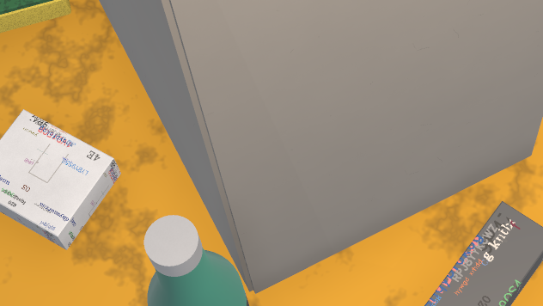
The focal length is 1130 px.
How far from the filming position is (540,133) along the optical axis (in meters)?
0.885

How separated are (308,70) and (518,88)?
21.1cm

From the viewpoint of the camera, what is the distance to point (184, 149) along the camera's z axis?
2.657 ft

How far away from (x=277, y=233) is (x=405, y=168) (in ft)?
0.326

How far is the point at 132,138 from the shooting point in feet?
2.993

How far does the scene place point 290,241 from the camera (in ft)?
2.602

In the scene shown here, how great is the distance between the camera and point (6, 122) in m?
0.928

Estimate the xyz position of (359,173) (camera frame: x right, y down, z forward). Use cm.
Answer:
(5.8, 1.3, 74.8)

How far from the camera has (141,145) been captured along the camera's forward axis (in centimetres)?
90.9

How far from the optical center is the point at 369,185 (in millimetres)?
774

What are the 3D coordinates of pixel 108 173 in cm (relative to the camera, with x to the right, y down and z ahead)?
(-12.6, 1.6, 87.7)

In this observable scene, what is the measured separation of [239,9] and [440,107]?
0.236m

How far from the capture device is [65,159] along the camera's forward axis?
875 millimetres
